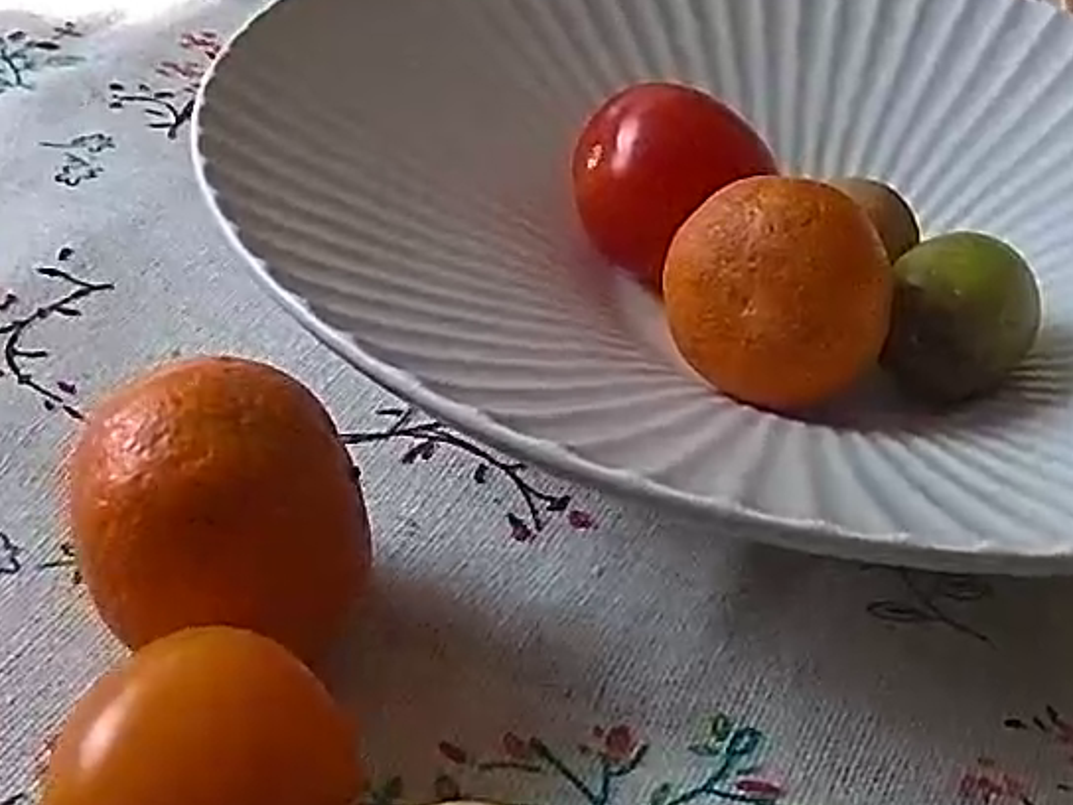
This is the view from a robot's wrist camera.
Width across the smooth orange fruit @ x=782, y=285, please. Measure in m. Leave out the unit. 0.035
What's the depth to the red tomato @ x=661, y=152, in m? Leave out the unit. 0.242
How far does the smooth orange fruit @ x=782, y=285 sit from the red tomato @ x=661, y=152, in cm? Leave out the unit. 4.3
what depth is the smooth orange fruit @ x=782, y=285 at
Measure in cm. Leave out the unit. 21.4
